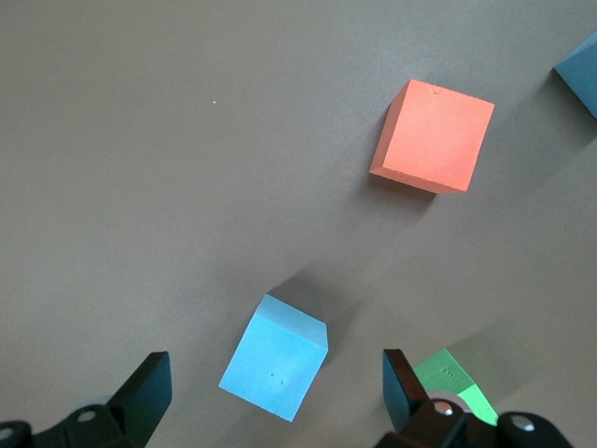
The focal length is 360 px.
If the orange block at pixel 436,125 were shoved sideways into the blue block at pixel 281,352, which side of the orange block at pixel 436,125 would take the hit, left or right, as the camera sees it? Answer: Left.
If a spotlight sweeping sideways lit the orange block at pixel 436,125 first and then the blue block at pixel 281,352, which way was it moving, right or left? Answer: Left.
